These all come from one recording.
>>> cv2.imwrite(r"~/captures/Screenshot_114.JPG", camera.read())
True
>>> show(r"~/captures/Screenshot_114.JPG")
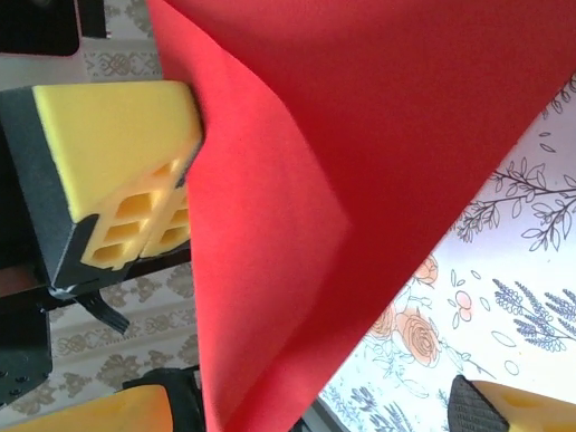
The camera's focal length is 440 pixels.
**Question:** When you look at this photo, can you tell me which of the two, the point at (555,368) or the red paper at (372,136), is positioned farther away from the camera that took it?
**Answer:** the point at (555,368)

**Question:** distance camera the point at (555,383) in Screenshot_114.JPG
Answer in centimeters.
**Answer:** 14.6 centimetres

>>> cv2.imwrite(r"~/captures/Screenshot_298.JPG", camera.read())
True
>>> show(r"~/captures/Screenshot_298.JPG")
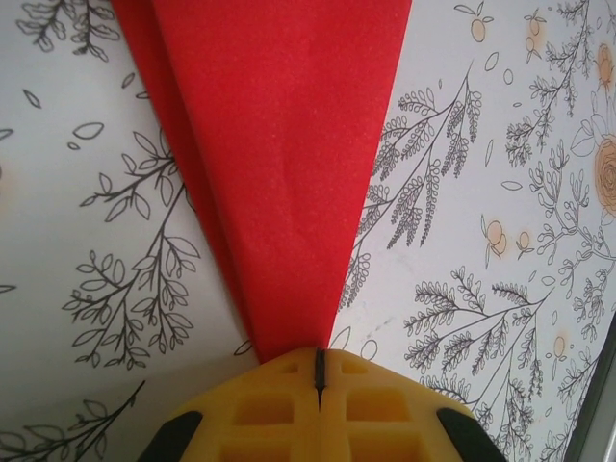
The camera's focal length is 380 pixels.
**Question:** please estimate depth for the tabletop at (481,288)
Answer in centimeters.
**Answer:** 13.4 centimetres

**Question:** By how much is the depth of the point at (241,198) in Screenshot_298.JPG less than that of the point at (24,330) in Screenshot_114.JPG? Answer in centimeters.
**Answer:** 16.1 centimetres

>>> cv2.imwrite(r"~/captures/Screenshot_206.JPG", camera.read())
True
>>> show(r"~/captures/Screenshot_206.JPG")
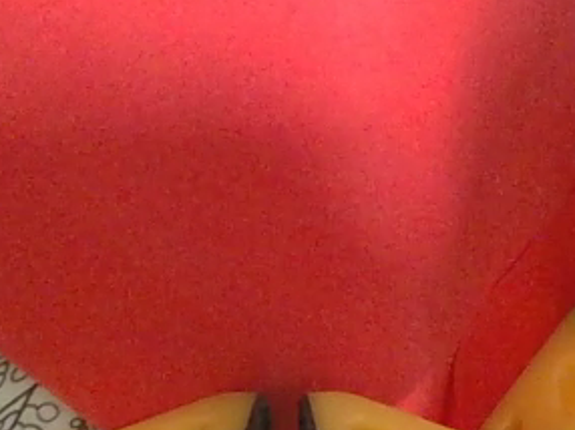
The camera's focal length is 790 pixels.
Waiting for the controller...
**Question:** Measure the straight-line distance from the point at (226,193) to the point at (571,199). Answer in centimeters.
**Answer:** 6.1 centimetres

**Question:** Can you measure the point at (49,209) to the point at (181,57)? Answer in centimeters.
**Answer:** 1.9 centimetres

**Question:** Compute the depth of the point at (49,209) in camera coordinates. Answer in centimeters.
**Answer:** 7.1 centimetres

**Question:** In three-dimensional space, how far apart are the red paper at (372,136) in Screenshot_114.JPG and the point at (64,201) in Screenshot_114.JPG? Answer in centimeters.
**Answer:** 7.2 centimetres

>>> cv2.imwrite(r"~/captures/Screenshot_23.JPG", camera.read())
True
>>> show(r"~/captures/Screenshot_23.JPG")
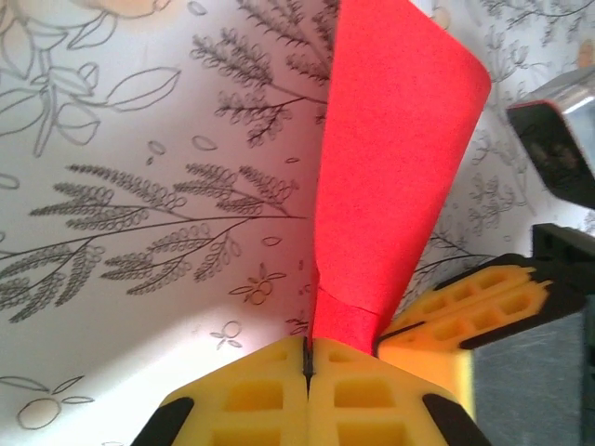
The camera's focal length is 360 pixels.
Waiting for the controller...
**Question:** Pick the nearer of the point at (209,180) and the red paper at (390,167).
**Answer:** the point at (209,180)

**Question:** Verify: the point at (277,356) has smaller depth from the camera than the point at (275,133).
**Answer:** yes

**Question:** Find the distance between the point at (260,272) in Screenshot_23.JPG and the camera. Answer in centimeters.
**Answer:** 11.8 centimetres

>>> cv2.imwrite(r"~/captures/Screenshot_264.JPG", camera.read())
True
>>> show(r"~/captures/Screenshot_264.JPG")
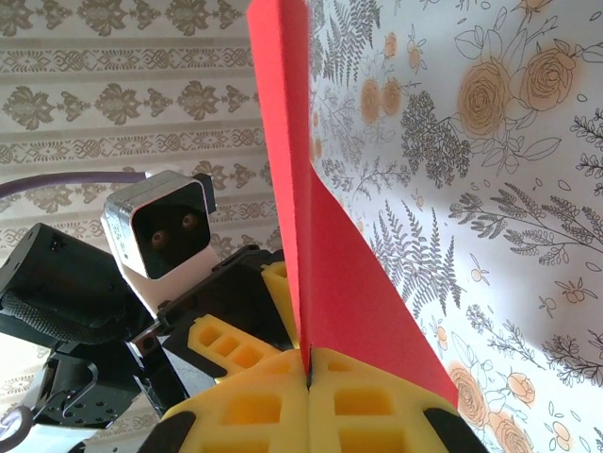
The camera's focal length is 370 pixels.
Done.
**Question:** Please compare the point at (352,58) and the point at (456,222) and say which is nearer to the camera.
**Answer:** the point at (456,222)

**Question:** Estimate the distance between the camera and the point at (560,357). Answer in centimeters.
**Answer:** 17.6 centimetres

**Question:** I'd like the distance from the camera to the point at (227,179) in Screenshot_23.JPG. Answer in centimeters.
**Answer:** 11.0 centimetres

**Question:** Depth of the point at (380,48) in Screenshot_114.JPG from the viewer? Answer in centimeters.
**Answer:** 7.9 centimetres

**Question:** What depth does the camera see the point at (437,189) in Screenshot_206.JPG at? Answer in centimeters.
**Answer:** 9.7 centimetres

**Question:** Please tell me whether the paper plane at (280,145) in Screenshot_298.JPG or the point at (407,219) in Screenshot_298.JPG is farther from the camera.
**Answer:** the point at (407,219) in Screenshot_298.JPG

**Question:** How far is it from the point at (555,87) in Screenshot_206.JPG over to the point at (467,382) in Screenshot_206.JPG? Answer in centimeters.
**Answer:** 4.4 centimetres

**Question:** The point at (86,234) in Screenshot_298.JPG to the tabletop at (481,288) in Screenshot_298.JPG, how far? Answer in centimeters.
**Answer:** 12.4 centimetres

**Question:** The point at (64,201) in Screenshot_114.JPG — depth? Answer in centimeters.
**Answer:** 10.3 centimetres

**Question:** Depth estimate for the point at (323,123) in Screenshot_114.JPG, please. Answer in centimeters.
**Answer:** 8.2 centimetres

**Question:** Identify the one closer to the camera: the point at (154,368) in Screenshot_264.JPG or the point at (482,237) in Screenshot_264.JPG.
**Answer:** the point at (154,368) in Screenshot_264.JPG

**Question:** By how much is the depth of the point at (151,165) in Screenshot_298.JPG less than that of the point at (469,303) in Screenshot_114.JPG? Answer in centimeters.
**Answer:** 10.2 centimetres

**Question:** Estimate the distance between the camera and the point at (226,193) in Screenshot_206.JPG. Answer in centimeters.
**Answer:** 8.1 centimetres

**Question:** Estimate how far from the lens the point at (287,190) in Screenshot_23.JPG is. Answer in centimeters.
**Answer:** 12.0 centimetres

